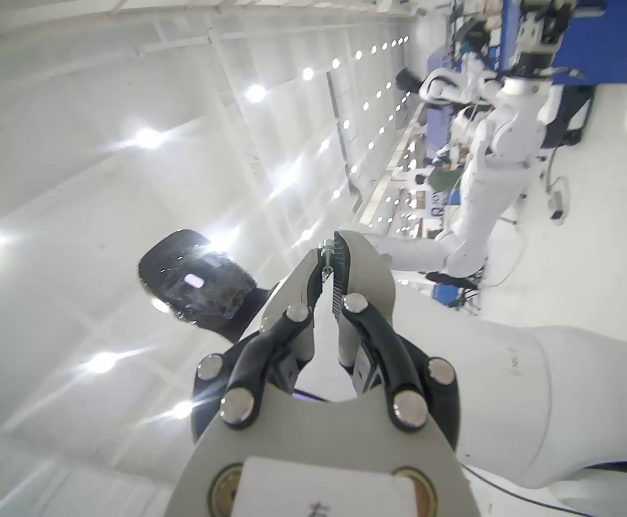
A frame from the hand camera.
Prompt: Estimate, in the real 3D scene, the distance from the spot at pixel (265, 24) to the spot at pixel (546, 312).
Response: Roughly 16.1ft.

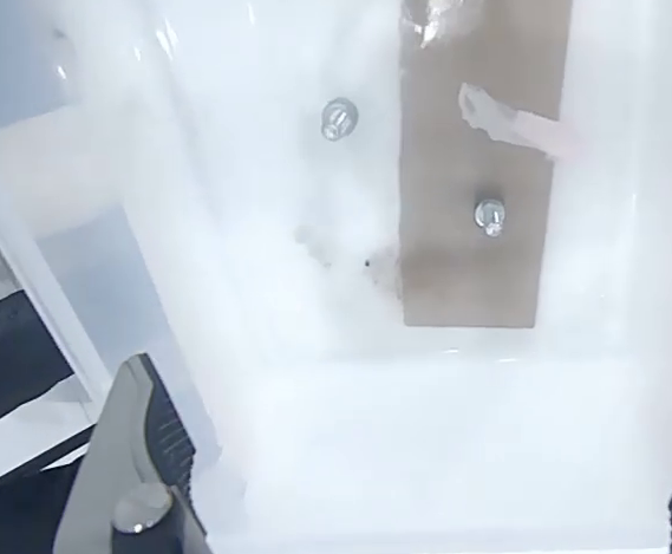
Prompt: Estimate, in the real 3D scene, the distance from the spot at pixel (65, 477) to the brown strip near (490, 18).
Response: Roughly 3.3ft.

